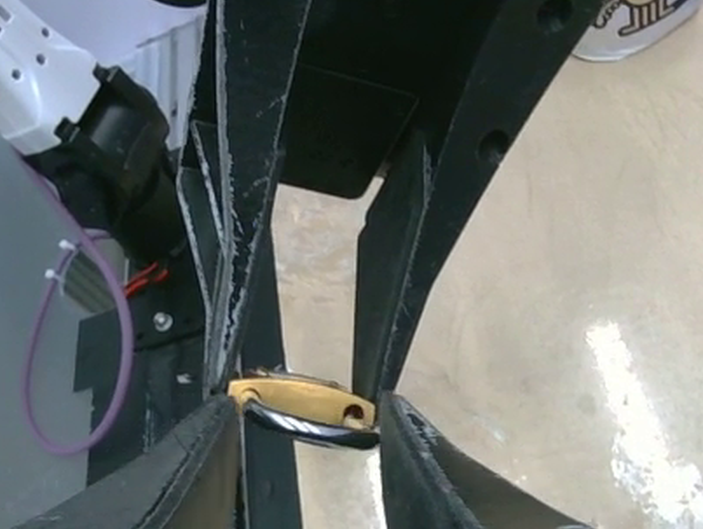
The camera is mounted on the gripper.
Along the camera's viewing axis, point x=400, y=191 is eight inches out.
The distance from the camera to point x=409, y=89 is eight inches.
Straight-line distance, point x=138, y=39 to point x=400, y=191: twenty-five inches.
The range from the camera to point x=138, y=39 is twenty-nine inches.
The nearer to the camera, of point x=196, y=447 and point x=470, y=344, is point x=196, y=447.
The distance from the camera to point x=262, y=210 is six inches.
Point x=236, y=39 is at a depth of six inches.
